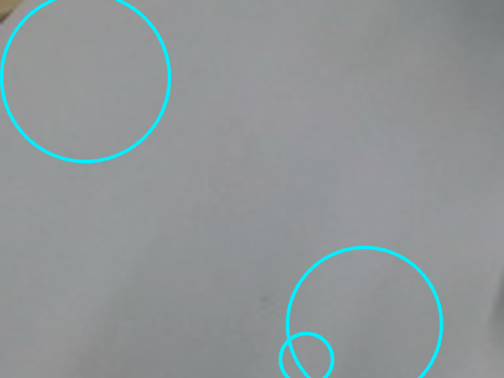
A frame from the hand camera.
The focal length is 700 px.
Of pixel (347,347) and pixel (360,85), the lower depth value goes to pixel (347,347).
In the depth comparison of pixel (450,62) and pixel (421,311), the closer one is pixel (421,311).
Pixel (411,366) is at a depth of 279 mm.
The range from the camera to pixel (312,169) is 353 mm.
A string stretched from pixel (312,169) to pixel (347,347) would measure 99 mm.
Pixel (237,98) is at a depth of 396 mm.
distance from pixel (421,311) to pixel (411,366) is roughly 26 mm
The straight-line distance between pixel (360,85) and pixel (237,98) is 68 mm.
